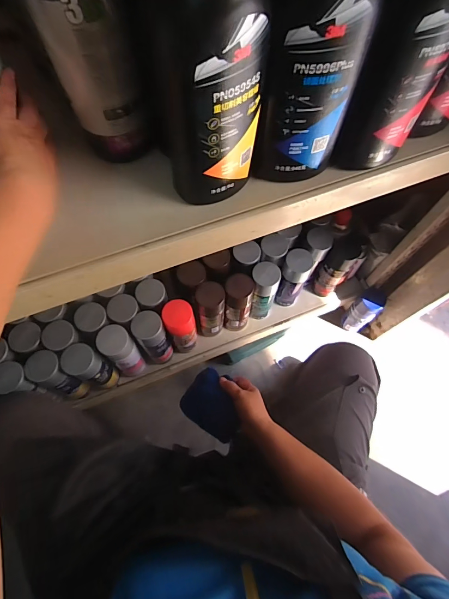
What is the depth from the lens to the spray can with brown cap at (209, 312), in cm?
78.9
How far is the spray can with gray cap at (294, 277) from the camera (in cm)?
82.4
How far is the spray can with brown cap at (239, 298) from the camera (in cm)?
80.1
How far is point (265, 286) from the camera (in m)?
0.79
